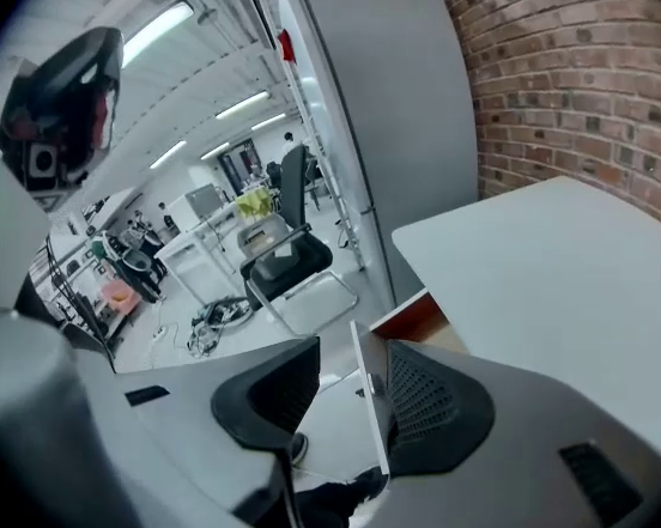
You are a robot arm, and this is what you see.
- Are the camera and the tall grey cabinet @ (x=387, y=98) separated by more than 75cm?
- No
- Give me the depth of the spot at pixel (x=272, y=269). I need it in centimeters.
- 92.4cm
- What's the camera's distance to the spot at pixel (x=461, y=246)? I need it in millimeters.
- 234mm
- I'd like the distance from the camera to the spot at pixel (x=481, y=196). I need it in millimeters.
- 647mm
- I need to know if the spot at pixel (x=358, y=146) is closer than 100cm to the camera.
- Yes
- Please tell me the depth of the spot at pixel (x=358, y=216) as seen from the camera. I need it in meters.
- 0.650m
